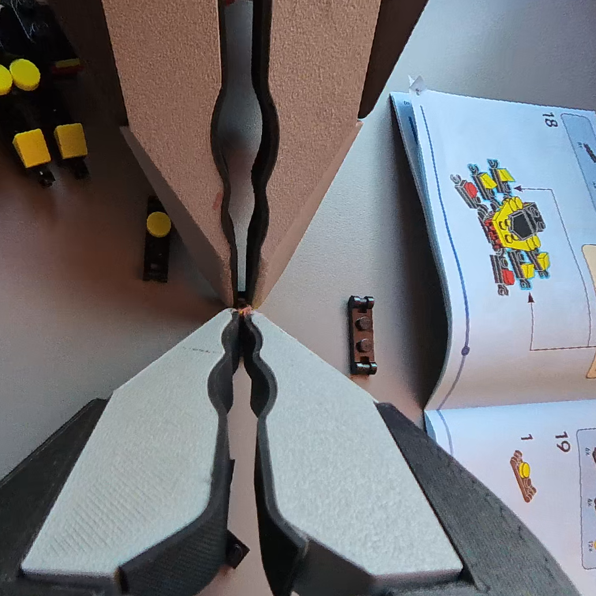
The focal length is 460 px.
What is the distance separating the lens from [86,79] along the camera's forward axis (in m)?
0.162

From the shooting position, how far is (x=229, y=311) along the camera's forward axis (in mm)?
130

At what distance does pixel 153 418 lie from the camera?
0.283ft

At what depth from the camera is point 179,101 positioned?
0.115 meters

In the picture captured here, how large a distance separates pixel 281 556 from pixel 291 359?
4.9 centimetres

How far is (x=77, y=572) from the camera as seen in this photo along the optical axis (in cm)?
5.6

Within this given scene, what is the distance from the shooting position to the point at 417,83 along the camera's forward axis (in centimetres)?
19.6

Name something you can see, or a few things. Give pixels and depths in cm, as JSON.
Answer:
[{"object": "open instruction booklet", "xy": [528, 285], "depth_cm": 18.2}]

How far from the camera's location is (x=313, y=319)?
171 mm

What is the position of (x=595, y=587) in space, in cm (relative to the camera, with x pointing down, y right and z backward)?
(11.5, 11.4, -18.4)

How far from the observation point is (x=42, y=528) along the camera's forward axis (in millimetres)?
61

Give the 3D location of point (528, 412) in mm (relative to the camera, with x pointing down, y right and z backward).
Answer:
(47, 89, -192)
